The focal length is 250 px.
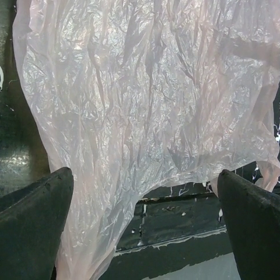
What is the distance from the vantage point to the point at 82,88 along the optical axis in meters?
0.236

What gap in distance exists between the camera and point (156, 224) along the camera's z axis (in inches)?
14.39

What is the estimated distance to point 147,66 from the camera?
0.265m

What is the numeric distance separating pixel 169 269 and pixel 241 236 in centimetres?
32.4

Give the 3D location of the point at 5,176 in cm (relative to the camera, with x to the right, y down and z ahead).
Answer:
(-13.2, 3.6, 25.1)

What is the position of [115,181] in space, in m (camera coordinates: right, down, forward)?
(-0.025, 0.042, 0.261)

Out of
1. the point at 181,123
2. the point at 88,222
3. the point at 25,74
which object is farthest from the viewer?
the point at 181,123

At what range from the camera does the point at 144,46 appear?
0.851ft

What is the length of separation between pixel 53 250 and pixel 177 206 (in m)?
0.284

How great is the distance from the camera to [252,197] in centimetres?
9.9

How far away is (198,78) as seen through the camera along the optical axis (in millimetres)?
286

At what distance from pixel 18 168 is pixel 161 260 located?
25.1cm

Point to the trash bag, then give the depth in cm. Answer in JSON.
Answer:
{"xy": [150, 87], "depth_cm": 27.0}

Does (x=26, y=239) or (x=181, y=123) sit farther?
(x=181, y=123)

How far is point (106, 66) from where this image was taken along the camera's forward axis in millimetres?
246

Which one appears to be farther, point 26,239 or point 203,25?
point 203,25

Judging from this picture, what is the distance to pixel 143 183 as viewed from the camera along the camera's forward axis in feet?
0.939

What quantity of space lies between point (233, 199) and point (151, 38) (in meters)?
0.198
